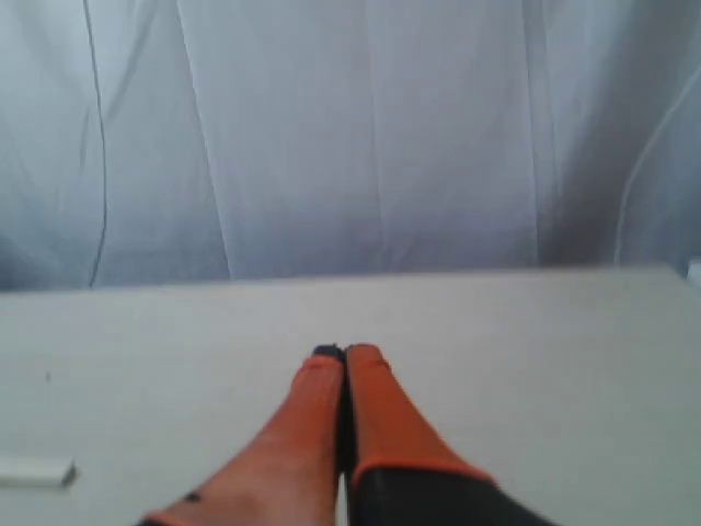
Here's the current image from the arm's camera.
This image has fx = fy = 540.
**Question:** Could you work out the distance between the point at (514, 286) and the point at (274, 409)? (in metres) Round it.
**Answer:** about 0.34 m

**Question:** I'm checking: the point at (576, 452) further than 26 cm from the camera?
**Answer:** yes

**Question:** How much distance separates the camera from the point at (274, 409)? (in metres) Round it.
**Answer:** about 0.48 m

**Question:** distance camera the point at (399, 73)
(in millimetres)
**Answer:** about 714 mm

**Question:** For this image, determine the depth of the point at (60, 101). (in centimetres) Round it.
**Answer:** about 77 cm

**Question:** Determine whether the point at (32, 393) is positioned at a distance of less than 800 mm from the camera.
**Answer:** yes

